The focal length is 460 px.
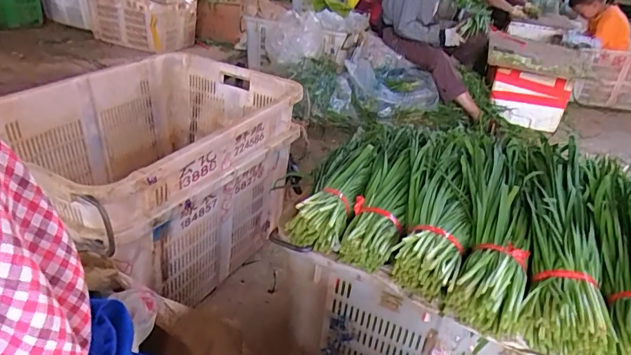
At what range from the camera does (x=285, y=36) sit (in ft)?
7.370

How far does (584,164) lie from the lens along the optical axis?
0.782 m

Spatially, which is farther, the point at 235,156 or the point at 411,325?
the point at 235,156

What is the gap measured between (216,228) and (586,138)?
2068mm

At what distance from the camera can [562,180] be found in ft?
2.491

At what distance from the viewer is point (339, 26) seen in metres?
2.413

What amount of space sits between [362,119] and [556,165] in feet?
4.409

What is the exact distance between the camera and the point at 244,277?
1.210m

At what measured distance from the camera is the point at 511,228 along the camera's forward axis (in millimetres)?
705

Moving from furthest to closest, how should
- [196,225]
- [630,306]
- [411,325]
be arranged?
[196,225] → [411,325] → [630,306]

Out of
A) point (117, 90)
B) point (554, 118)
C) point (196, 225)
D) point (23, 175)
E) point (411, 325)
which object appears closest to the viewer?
point (23, 175)

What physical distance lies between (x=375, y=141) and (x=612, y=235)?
446mm

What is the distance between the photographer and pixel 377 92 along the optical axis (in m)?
2.196

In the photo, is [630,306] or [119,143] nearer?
[630,306]

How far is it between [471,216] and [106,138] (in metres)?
0.943

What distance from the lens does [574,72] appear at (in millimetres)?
2108

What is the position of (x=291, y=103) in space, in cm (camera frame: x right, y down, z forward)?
(-5.8, -18.2, 112.2)

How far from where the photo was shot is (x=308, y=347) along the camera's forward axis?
2.952 ft

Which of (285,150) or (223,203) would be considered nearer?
(223,203)

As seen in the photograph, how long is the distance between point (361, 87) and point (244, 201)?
51.10 inches

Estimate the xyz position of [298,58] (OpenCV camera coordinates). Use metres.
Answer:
(-0.082, -0.579, 2.221)

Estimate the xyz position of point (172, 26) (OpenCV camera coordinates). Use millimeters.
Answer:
(-850, -900, 2724)

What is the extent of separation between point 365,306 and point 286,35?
1.753m
